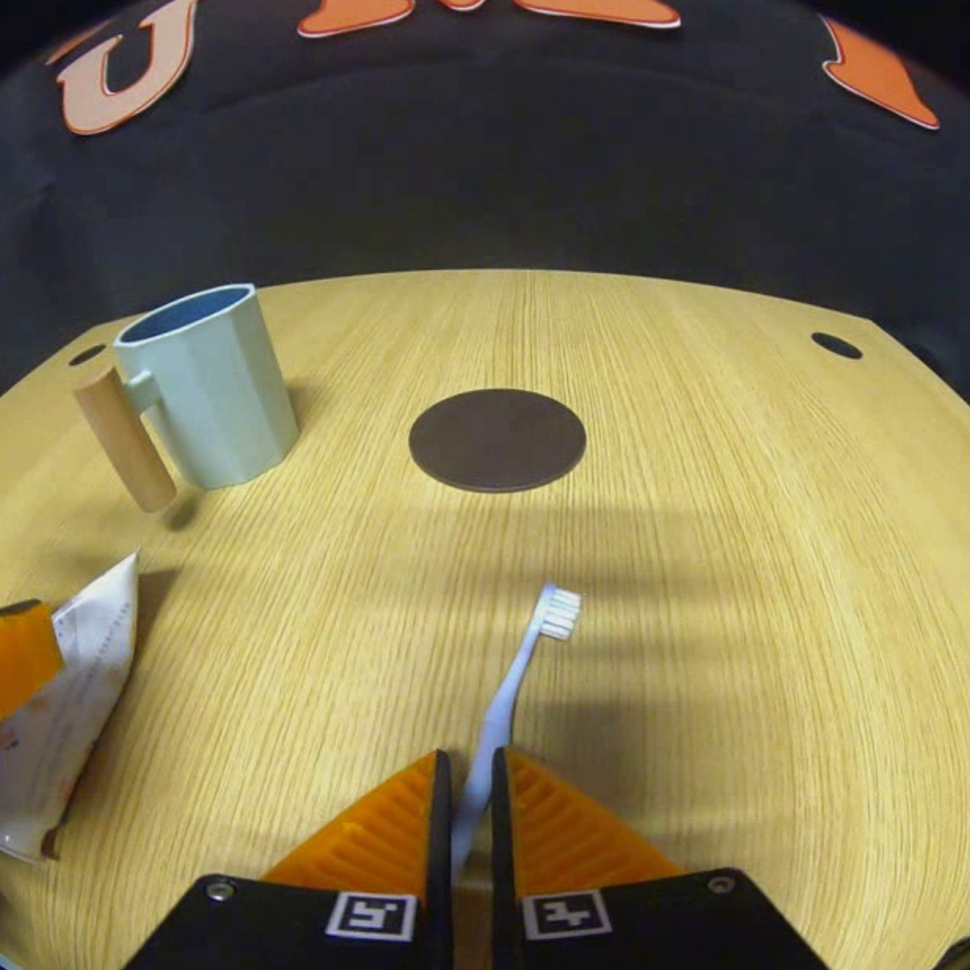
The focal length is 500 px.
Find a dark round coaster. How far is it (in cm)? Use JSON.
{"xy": [496, 440], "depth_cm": 24.3}
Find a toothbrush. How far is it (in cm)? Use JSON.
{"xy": [553, 620], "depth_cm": 17.2}
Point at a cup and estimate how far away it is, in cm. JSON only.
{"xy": [196, 353], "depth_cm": 17.3}
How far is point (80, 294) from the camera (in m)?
0.454
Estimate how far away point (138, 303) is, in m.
0.507
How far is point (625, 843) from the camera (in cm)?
8.7
